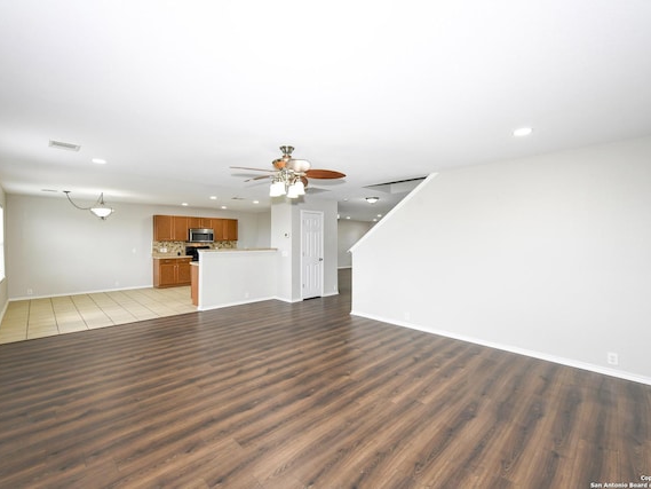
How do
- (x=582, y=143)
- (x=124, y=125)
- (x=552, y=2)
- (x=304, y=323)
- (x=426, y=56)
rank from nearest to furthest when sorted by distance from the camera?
(x=552, y=2) < (x=426, y=56) < (x=124, y=125) < (x=582, y=143) < (x=304, y=323)

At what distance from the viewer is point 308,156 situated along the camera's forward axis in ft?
11.9

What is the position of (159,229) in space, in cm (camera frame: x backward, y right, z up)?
(-886, -484, 43)

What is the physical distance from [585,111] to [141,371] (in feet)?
15.4

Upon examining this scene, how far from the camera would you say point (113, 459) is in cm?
192

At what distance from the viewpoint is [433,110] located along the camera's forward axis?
2366 mm

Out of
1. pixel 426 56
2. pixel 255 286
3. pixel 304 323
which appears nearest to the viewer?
pixel 426 56

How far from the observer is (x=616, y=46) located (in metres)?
1.57

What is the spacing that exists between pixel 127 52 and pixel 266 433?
8.31 feet

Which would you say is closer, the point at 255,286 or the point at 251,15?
the point at 251,15

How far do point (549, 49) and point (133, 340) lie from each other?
205 inches

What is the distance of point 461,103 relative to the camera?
7.34 ft

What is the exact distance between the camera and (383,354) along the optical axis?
373 cm

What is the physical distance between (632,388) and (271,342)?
3.83m

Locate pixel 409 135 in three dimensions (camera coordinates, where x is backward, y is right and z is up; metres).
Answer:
(-2.93, 0.80, 1.04)

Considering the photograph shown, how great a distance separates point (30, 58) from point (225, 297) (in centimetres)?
514

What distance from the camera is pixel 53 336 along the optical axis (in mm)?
4404

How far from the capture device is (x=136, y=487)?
1.70 meters

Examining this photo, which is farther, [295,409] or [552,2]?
[295,409]

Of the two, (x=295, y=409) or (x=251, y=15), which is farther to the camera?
(x=295, y=409)

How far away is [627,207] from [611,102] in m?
1.45

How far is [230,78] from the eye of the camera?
1891 mm

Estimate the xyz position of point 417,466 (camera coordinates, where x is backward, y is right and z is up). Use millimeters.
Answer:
(-1902, 569, -1380)
